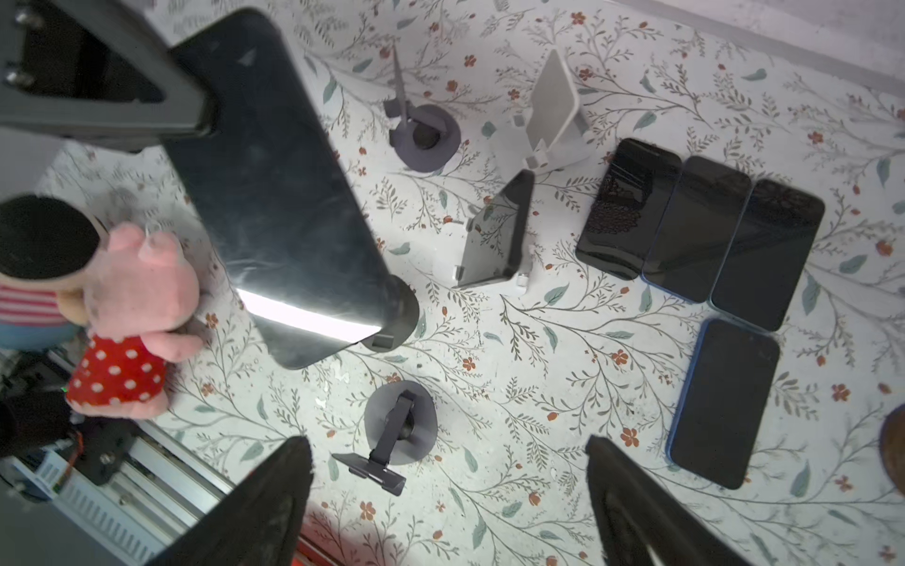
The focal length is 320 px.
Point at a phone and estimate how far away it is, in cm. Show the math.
Pixel: (736, 354)
Edge pixels: (700, 475), (744, 328)
Span in pixels = sqrt((744 - 700)**2 + (475 - 328)**2) = 153 px
Real span ~ 14.5 cm
Distance from the camera = focal length * real span / span in pixels = 320 * 14.5 / 153 = 30.3 cm
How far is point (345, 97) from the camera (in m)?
0.43
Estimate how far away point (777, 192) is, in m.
0.34
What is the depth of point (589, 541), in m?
0.32
